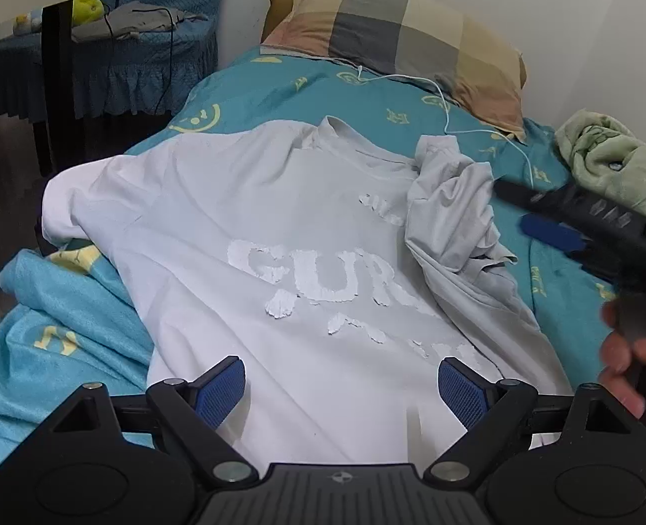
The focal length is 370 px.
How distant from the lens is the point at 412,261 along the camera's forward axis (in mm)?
346

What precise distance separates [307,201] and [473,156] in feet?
1.26

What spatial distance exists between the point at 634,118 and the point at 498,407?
50.51 inches

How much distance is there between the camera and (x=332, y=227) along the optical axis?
1.128ft

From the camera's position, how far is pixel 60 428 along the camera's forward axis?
67 millimetres

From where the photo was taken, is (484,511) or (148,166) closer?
(484,511)

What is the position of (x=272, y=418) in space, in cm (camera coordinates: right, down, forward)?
(-2.7, 7.9, 17.8)

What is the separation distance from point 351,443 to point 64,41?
77.6 cm

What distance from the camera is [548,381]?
26.3 cm

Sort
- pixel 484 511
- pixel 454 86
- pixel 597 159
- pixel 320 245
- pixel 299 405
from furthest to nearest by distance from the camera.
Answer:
pixel 454 86
pixel 597 159
pixel 320 245
pixel 299 405
pixel 484 511

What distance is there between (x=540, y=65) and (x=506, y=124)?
0.53 m

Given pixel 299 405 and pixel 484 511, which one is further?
pixel 299 405

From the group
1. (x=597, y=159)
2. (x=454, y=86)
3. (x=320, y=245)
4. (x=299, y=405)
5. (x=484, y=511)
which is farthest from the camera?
(x=454, y=86)

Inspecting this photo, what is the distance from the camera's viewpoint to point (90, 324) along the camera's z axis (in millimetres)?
209

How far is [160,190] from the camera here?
0.32 metres

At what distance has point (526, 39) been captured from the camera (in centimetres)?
100.6

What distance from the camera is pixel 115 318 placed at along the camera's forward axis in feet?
0.76

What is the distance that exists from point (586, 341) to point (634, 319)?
23.9 centimetres

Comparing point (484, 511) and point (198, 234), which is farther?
point (198, 234)

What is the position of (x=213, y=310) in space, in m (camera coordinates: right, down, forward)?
(-0.067, 0.029, 0.222)

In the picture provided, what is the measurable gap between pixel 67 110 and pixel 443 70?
89.4 centimetres

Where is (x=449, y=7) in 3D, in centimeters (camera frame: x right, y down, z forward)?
(36.1, -76.3, 87.5)

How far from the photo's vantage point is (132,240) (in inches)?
9.81
